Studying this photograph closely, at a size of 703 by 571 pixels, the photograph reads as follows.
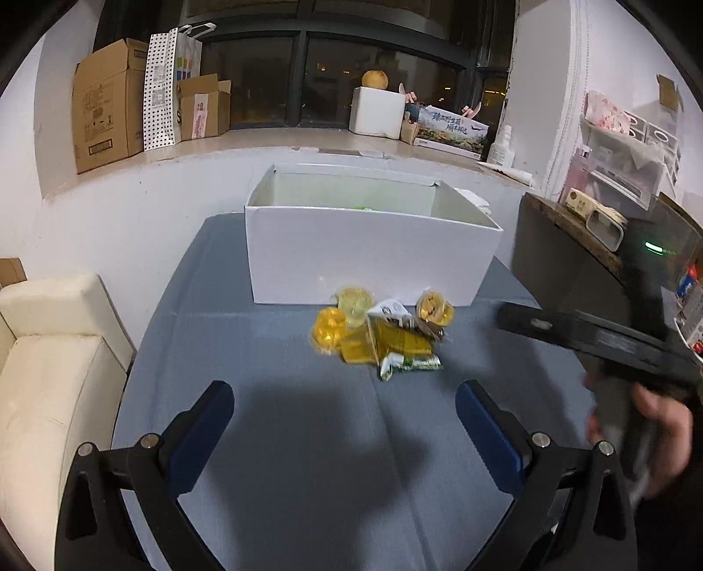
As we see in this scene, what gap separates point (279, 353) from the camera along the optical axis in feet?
0.84

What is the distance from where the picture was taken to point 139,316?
0.64 metres

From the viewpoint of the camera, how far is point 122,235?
1.552 feet

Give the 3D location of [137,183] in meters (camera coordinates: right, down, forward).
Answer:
(-0.455, -0.263, 0.413)

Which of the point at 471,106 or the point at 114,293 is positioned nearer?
the point at 114,293

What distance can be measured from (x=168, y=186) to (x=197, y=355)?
431mm

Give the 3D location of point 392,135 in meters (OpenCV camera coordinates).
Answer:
(0.163, -0.592, 0.808)

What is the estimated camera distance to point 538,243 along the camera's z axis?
784 mm

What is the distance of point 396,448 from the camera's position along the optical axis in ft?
0.65

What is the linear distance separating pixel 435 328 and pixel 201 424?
0.23m

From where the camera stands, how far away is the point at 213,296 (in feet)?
1.00

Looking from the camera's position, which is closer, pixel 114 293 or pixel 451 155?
pixel 114 293

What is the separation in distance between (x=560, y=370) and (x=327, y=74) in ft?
3.76

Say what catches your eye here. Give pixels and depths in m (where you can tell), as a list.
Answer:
- cream sofa (48,374)
- white box (364,250): 0.272 m
- blue table (307,460): 0.182 m
- dark cabinet (571,272): 0.959 m

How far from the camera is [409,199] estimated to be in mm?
440

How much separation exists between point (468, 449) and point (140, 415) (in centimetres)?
29.7

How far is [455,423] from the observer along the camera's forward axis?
0.716ft

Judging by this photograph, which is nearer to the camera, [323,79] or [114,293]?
[114,293]
